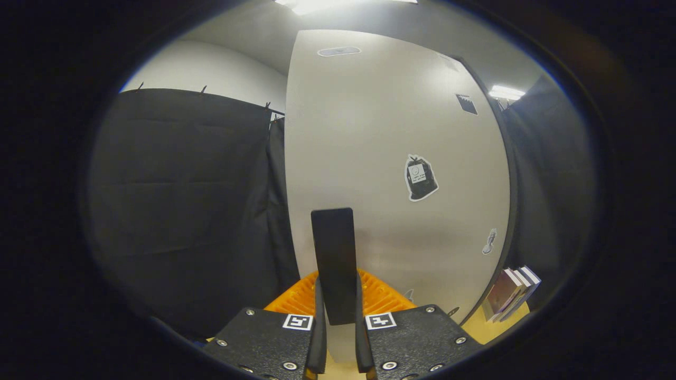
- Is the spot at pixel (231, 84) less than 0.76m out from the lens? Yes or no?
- no
